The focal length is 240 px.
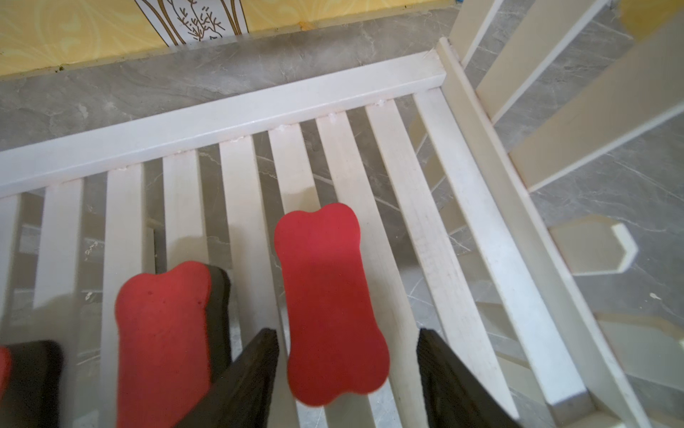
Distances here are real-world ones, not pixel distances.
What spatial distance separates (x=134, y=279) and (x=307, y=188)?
86 millimetres

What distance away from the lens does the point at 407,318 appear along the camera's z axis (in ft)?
0.38

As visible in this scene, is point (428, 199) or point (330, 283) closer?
point (330, 283)

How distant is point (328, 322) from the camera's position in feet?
0.31

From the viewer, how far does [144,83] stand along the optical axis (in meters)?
0.32

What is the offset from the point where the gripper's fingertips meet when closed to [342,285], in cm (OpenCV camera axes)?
(-0.1, -2.0, 0.5)

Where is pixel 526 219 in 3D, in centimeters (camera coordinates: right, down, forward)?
(9.0, 0.5, 11.7)

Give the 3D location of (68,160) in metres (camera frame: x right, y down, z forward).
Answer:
(-0.151, -0.024, 0.130)

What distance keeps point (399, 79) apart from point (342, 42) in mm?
255

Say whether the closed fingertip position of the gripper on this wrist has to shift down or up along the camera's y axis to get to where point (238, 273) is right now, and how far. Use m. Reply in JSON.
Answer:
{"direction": "up", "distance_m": 0.019}

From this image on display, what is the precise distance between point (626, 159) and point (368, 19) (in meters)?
0.39

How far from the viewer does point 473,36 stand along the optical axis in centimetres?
13.1

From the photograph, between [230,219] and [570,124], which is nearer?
[570,124]

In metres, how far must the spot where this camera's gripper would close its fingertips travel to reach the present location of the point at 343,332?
0.004

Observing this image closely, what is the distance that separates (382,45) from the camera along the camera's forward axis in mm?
350

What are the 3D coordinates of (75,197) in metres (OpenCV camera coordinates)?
(-0.148, -0.005, 0.132)

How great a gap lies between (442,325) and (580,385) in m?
0.06

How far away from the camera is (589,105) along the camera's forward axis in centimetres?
8.7

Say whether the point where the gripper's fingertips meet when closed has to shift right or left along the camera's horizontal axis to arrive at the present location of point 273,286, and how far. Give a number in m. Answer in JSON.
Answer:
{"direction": "left", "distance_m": 0.035}

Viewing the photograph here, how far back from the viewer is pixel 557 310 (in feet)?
0.36

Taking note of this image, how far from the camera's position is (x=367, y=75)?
0.493 ft

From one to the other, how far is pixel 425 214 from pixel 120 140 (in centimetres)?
17.6

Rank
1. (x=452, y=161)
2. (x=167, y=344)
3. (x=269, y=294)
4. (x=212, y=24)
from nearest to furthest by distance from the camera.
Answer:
(x=167, y=344)
(x=269, y=294)
(x=452, y=161)
(x=212, y=24)

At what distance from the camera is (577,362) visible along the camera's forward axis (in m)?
0.11

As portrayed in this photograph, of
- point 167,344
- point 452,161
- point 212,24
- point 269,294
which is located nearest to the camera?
point 167,344

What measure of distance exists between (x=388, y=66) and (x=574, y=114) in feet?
0.33

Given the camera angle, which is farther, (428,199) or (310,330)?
(428,199)
